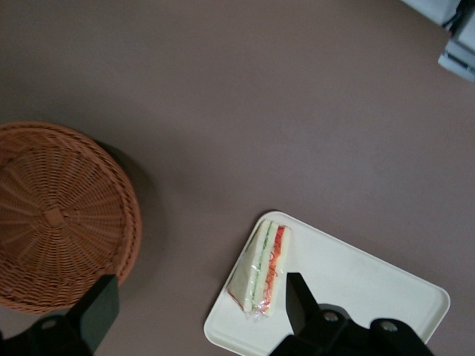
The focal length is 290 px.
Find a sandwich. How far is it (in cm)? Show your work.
Location: (261, 271)
Endpoints: (245, 311), (275, 222)
Size in the image = √((275 - 245)² + (311 - 222)²) = 94 px
True size ≈ 14.5 cm
Distance = focal length × true size / size in the image = 290 × 14.5 / 94 = 44.7 cm
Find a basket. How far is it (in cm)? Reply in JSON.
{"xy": [60, 214], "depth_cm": 45.3}
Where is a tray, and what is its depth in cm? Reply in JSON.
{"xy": [363, 286], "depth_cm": 49.9}
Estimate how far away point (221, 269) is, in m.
0.493
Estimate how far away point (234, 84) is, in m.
0.443
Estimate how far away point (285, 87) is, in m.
0.445
